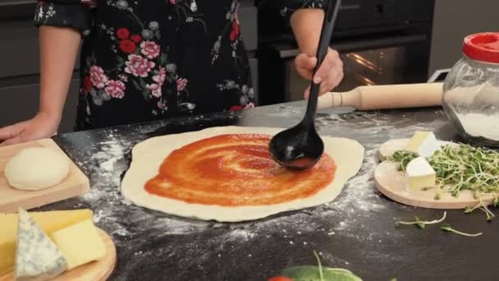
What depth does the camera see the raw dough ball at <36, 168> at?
About 1.45 metres
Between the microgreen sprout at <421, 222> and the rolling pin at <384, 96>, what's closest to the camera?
The microgreen sprout
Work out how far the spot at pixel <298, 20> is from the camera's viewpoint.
About 1.84 metres
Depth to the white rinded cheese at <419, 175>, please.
About 1.44 metres
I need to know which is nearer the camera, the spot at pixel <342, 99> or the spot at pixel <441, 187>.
The spot at pixel <441, 187>
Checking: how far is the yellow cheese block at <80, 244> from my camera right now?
About 1.28 metres
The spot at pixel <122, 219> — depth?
About 1.40 metres
